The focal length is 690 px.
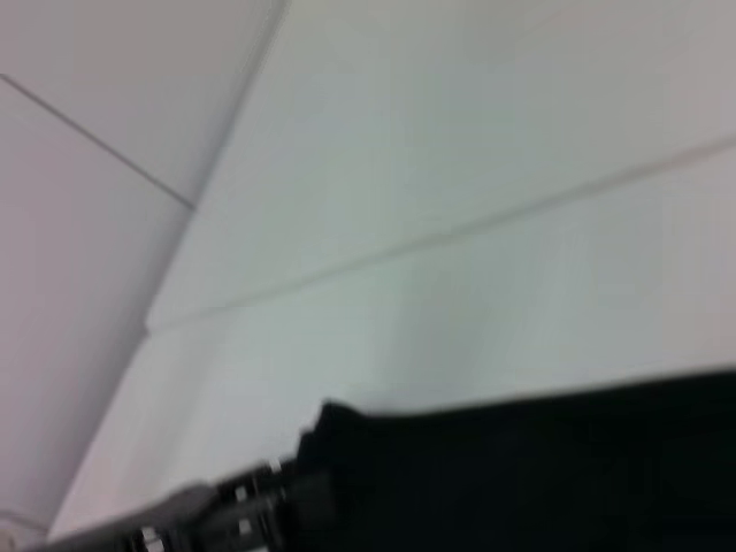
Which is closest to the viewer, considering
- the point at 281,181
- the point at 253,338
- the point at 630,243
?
the point at 630,243

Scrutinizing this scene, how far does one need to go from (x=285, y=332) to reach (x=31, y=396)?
0.37 meters

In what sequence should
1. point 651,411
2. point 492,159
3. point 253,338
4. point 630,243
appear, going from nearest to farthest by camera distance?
point 651,411
point 630,243
point 492,159
point 253,338

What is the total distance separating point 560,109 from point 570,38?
0.06m

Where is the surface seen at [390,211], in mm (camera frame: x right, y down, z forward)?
(12, -51, 524)

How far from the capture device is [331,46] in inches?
32.06

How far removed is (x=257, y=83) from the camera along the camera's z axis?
38.02 inches

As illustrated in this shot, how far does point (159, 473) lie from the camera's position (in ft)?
1.90

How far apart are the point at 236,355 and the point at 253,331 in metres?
0.03

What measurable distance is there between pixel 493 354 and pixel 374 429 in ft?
0.27

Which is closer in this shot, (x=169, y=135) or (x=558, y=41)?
(x=558, y=41)

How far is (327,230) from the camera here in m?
0.58

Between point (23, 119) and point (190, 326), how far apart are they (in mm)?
309

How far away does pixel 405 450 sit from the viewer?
0.37 m

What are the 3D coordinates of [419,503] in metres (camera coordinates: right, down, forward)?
(0.022, 0.110, 0.342)

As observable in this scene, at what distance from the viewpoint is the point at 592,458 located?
0.943ft

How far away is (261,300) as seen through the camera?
0.61 meters

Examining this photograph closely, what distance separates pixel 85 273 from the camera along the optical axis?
0.80 meters

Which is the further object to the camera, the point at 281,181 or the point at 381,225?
the point at 281,181

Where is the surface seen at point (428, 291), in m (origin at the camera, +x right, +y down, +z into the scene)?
(0.034, 0.008, 0.437)

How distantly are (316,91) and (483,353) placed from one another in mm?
487

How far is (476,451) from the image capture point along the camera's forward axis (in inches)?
13.17

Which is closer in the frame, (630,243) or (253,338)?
(630,243)
